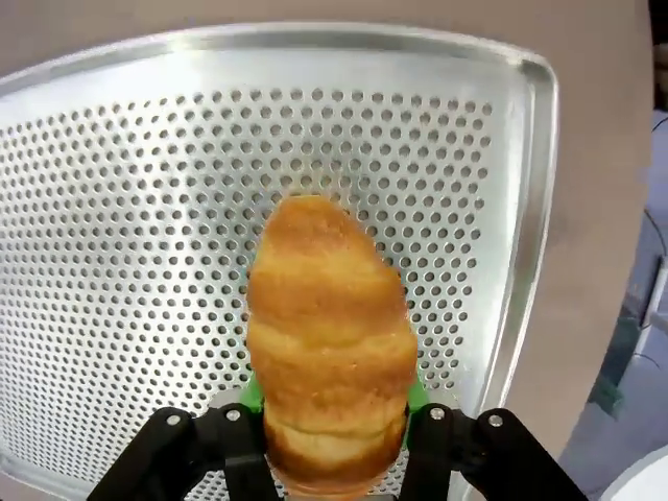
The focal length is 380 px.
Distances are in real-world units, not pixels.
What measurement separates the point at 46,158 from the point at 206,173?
8.9 centimetres

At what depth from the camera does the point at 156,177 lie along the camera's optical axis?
150 millimetres

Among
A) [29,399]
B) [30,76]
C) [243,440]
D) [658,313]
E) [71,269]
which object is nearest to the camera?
[243,440]

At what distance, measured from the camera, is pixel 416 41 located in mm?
130

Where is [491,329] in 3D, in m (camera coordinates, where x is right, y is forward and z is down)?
(0.080, 0.182, 0.036)

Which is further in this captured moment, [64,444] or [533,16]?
[64,444]

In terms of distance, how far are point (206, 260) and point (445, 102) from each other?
125mm

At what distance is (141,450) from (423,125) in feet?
0.497

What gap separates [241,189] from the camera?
15.4cm

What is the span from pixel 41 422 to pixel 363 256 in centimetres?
26.8

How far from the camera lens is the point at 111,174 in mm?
148

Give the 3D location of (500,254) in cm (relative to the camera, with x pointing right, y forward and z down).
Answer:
(7.8, 16.9, -0.2)

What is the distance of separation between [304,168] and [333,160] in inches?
0.49

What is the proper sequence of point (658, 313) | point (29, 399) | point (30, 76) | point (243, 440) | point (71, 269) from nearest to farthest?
1. point (243, 440)
2. point (30, 76)
3. point (71, 269)
4. point (29, 399)
5. point (658, 313)

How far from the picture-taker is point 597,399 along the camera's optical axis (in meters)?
0.686

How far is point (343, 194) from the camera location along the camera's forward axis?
157 mm

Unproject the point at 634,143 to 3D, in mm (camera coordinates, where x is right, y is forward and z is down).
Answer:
(162, 153, -63)

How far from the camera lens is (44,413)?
193mm

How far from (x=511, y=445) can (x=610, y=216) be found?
149mm

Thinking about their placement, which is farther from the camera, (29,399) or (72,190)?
(29,399)

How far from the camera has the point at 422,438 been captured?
3.50 inches

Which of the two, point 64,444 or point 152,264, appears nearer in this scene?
point 152,264

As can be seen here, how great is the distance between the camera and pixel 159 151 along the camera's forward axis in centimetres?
14.9
